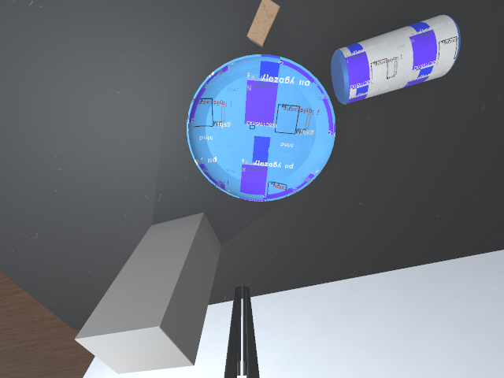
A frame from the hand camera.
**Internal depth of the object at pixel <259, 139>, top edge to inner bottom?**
about 0.8 inches

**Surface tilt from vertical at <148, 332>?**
about 88 deg

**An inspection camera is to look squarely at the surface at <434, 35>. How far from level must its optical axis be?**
about 58 deg

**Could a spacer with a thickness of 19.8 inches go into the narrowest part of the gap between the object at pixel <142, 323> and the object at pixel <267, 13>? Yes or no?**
no

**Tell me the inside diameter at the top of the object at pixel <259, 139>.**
about 8.5 inches

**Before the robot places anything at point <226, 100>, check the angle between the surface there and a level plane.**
about 0 deg

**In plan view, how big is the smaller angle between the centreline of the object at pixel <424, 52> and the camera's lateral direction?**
about 17 deg

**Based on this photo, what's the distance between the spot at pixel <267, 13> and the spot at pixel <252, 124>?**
about 5.6 inches

